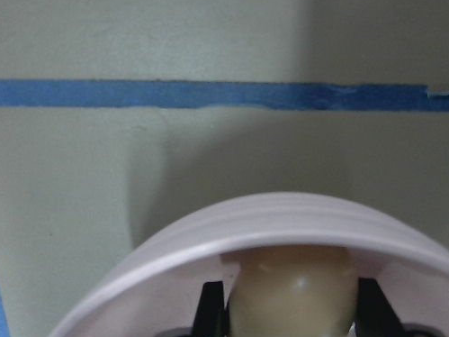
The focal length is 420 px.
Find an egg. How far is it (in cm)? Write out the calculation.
Location: (292, 298)
Endpoints: (228, 307), (354, 307)
Apparent size = 354 − 228 = 126 px
Real size ≈ 4.2 cm
Depth = focal length × real size ÷ apparent size = 420 × 4.2 ÷ 126 = 14.0 cm
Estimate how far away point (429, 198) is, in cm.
16.6
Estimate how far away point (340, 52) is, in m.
0.146
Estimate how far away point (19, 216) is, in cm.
16.5
